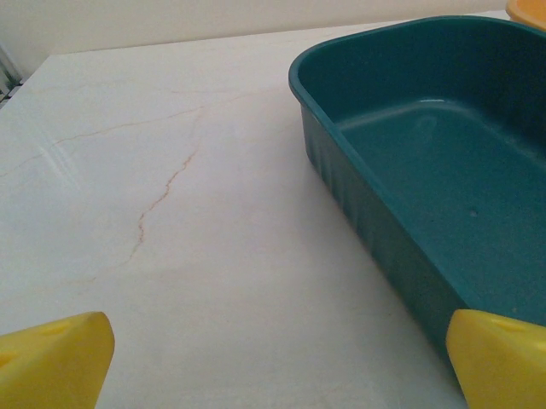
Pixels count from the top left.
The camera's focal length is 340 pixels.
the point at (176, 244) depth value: 201 mm
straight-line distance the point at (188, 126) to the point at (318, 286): 180 mm
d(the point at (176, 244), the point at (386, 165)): 146 mm
